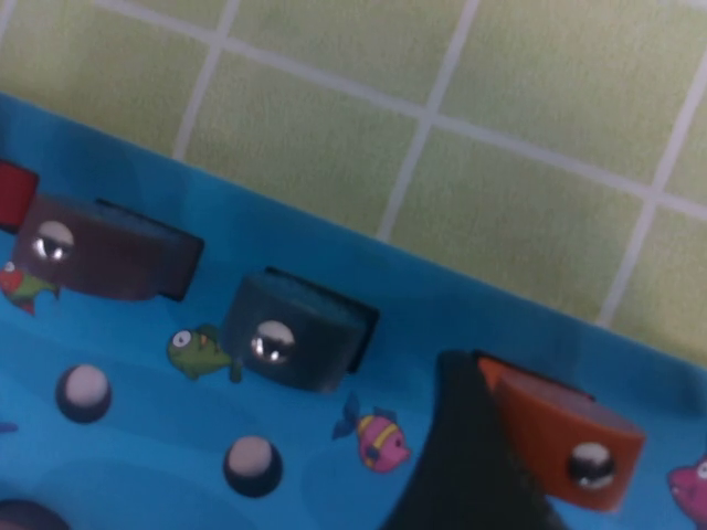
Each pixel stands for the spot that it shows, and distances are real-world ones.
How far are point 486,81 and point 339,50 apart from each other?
0.034 metres

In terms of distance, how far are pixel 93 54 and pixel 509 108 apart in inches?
3.86

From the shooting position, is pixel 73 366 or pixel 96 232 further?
pixel 73 366

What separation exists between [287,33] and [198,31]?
2.1 centimetres

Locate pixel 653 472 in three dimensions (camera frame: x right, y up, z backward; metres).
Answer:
(0.063, -0.041, -0.137)

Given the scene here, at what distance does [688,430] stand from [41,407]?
0.139 meters

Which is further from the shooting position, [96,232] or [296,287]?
[296,287]

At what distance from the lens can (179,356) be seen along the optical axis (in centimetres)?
14.9

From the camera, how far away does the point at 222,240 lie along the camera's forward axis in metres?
0.147

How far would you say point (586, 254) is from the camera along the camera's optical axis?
0.475 ft

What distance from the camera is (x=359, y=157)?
0.152 metres

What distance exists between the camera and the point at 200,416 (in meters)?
0.148

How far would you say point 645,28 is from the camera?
0.472 ft

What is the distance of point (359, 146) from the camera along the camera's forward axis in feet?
0.498

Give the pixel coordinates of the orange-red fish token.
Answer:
(566, 445)

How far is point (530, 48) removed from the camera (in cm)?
14.7

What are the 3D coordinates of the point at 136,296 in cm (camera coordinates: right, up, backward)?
(-3.8, -0.4, -12.3)

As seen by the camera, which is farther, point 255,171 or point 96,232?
point 255,171
